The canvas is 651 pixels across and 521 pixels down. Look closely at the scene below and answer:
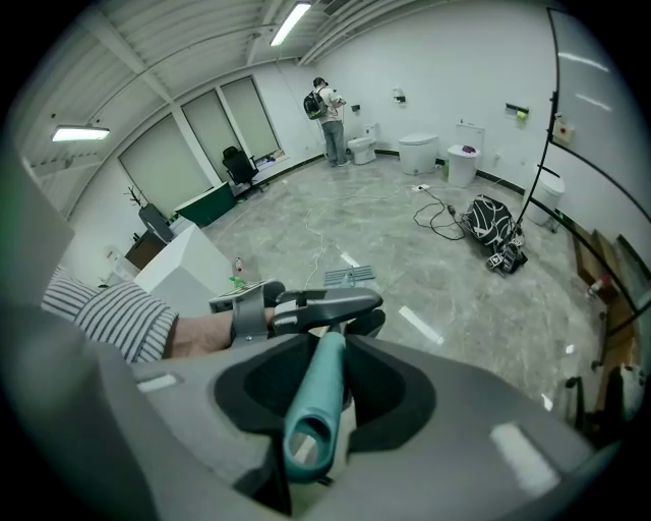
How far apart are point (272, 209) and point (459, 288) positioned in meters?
2.341

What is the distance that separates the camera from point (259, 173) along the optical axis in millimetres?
3241

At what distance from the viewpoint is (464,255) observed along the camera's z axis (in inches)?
34.08

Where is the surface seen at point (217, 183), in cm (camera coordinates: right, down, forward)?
(-251.8, -175.0, 291.1)

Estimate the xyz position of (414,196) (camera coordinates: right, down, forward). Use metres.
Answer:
(0.951, -0.675, 1.466)

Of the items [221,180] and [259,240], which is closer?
[259,240]

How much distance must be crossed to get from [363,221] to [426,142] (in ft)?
4.921

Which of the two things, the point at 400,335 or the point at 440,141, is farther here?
the point at 440,141

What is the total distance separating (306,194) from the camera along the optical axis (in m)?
2.172

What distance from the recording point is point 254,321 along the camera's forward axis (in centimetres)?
12.3

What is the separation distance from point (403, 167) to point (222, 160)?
146.20 inches

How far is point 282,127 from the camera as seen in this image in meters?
2.958

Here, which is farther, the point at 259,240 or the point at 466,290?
the point at 259,240

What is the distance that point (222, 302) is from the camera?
153 millimetres

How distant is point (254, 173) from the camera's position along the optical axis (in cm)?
294.7

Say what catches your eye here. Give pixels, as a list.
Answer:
- black bag (495,231)
- teal grip (316,402)
- striped sleeve (107,310)

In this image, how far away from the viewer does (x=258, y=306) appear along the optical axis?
0.131 metres

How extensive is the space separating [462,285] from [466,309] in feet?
0.527
